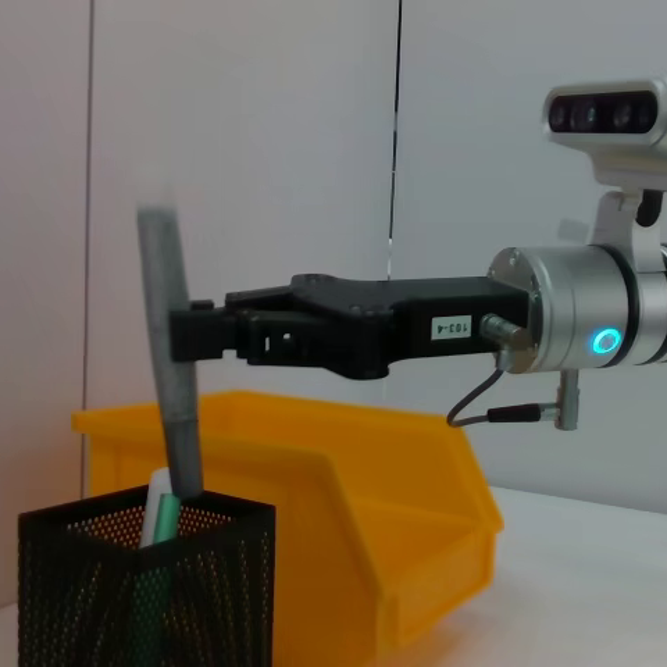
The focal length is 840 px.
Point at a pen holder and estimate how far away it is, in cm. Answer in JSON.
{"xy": [184, 600], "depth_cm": 30.8}
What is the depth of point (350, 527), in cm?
39.9
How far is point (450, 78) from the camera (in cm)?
85.8
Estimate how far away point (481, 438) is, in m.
0.858
